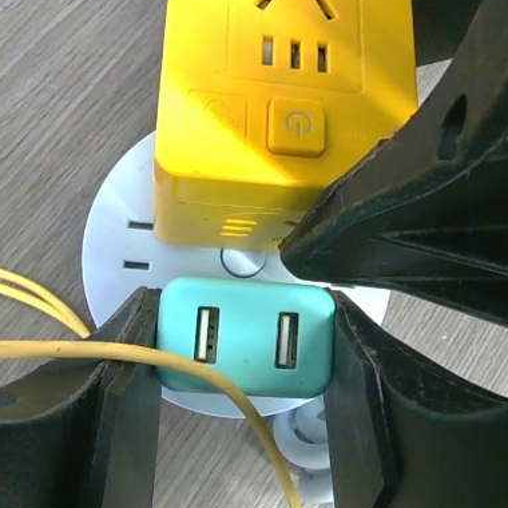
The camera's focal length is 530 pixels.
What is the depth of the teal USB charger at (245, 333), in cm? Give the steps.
Physical span ≈ 2.3 cm
Endpoints: (241, 388), (249, 281)
Span in pixels = √((249 − 241)² + (388 − 281)²) = 107 px
Depth = focal length × physical span ÷ span in pixels = 530 × 2.3 ÷ 107 = 11.4 cm
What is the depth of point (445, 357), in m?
0.210
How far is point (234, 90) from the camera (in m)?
0.112
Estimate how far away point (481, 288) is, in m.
0.116
